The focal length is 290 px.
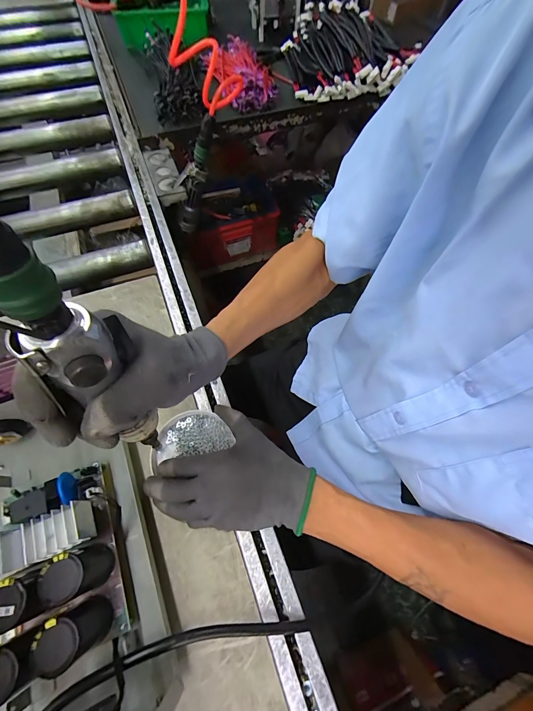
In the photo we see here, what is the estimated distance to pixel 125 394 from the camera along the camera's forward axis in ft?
0.580

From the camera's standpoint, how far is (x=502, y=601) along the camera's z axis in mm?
236

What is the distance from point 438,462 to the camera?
26.4 cm

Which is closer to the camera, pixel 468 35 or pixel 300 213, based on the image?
pixel 468 35

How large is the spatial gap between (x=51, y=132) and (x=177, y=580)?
2.948ft

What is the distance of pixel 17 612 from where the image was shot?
0.214 meters

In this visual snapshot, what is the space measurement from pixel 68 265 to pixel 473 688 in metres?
1.272

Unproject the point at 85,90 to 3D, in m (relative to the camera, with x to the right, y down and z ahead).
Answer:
(-0.429, -0.629, 0.706)

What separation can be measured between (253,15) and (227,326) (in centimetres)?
105.0

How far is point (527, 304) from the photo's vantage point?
0.174 m

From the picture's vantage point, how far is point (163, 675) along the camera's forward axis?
9.93 inches

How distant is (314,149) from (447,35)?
1133mm

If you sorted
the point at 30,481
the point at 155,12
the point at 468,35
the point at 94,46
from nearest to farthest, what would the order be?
the point at 468,35 < the point at 30,481 < the point at 155,12 < the point at 94,46

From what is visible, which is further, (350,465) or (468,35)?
(350,465)

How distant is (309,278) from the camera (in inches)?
13.50

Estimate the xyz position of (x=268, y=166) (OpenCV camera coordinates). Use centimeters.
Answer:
(1.0, -68.5, 106.4)

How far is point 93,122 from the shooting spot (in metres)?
0.662

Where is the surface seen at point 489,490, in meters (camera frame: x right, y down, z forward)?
(0.174, 0.105, 0.222)

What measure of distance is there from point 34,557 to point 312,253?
393 millimetres

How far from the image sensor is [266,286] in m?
0.311

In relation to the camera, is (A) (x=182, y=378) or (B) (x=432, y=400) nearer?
(A) (x=182, y=378)

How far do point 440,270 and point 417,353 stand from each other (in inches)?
2.95

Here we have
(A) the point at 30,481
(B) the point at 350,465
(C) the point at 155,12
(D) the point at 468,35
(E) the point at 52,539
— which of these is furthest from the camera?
(C) the point at 155,12
